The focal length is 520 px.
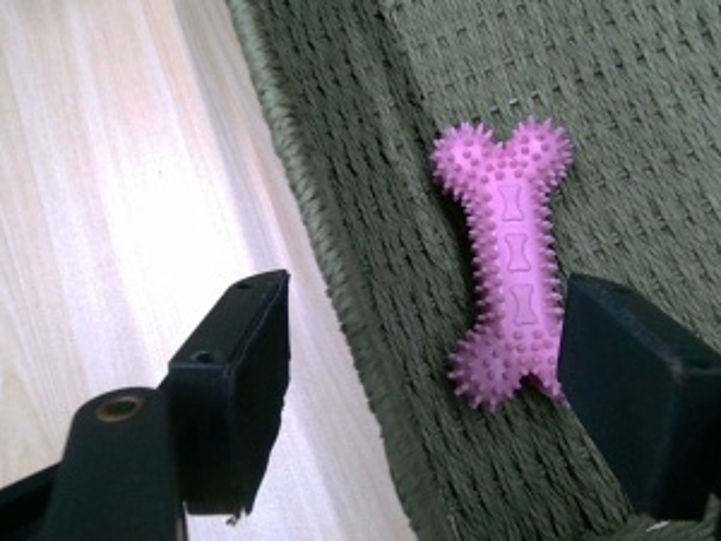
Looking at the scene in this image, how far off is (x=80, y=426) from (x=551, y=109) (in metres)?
0.234

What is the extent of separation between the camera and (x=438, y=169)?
214mm

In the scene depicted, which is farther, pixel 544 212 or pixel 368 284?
pixel 368 284

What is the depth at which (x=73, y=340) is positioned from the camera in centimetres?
25.5

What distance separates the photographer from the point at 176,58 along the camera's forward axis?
278mm

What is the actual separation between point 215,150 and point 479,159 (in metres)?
0.134

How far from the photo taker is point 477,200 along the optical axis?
20.9 cm

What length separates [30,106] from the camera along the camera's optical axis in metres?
0.285

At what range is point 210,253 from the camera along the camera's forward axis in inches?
10.01

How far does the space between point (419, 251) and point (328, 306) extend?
0.160 feet

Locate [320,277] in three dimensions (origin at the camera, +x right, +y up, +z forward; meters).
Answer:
(-0.018, -0.003, 0.244)

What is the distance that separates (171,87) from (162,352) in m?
0.137

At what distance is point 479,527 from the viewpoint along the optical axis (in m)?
0.210

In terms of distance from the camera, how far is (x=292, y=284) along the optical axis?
0.246m

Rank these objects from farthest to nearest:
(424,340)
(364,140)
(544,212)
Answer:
(364,140)
(424,340)
(544,212)

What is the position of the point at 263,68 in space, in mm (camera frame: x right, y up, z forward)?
(-24, 51, 132)

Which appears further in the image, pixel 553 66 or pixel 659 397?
pixel 553 66

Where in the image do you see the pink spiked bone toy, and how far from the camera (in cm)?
(510, 265), 20.0 cm
